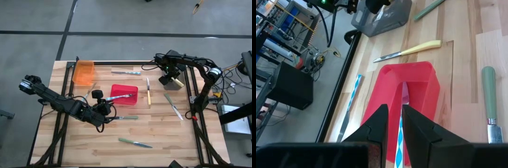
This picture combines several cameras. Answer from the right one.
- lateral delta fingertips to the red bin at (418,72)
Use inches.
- 2.7 in to the right to line up with the red bin at (418,72).
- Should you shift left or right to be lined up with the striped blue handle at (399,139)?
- Right for the striped blue handle at (399,139).
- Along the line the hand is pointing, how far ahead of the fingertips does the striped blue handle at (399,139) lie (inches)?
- 4.3 in.
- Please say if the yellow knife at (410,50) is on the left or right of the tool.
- Right, that's it.
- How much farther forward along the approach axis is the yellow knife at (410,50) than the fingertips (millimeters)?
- Looks like 317 mm.
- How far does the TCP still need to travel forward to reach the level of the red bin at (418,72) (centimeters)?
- 21.8 cm from the fingertips.
